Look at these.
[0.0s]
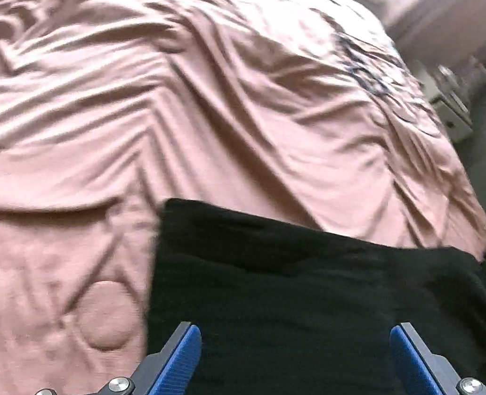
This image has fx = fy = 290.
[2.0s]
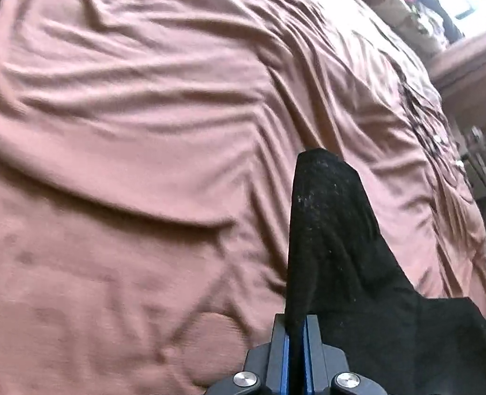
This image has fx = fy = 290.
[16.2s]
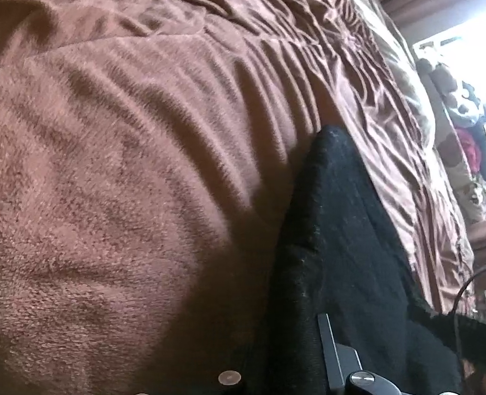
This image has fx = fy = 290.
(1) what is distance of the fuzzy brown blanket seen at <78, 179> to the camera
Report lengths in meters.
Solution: 0.101 m.
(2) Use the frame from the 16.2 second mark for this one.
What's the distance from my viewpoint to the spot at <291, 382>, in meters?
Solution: 0.072 m.
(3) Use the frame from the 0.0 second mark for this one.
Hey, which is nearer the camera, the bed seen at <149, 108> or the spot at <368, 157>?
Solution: The bed seen at <149, 108>.
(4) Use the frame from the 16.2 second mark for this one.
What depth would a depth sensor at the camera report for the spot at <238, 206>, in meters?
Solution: 0.165 m.
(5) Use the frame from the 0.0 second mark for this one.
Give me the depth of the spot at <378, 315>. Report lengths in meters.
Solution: 0.247 m.
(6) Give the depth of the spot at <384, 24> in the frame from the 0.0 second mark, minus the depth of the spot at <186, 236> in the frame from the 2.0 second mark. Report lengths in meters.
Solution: 0.949 m.
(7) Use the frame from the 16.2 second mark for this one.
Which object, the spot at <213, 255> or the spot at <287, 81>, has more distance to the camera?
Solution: The spot at <287, 81>.
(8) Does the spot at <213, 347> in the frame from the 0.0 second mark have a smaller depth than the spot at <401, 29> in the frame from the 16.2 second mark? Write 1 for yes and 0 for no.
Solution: 1
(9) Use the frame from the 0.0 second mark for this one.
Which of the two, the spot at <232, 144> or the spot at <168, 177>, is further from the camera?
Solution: The spot at <232, 144>.
